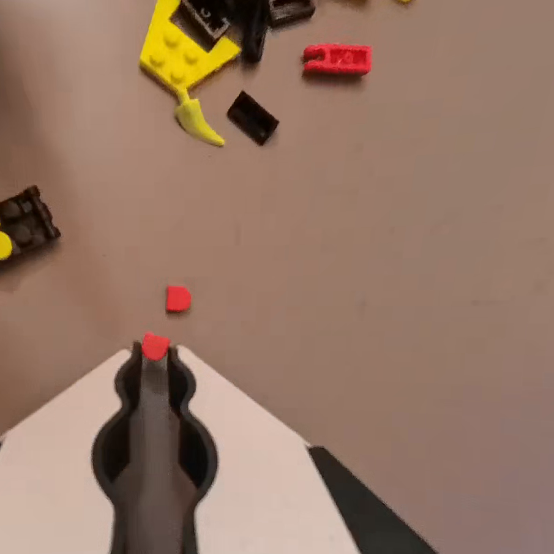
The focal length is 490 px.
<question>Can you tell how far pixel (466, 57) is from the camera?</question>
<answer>Pixel (466, 57) sits about 22.0 cm away.</answer>
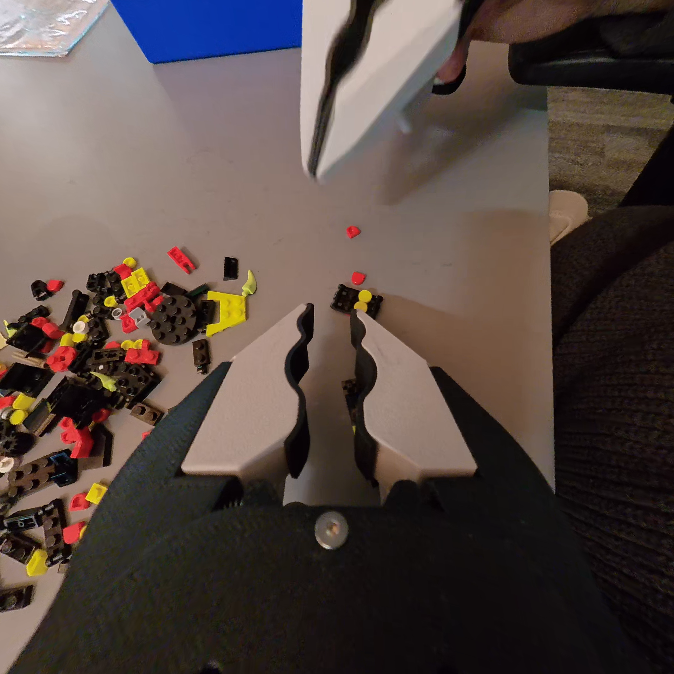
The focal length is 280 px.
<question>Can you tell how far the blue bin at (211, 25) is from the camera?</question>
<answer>The blue bin at (211, 25) sits about 25.6 cm away.</answer>
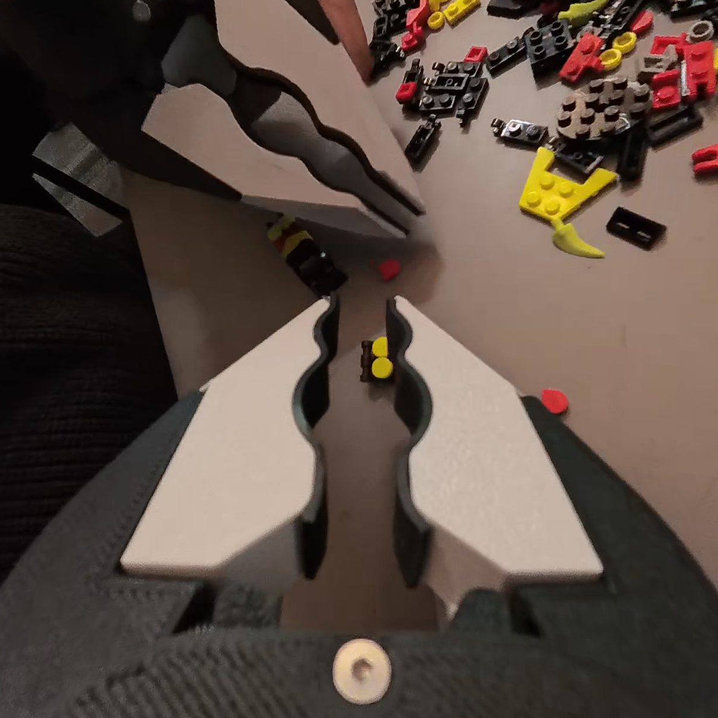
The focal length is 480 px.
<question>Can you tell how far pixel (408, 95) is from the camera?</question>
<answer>Pixel (408, 95) sits about 21.2 cm away.</answer>
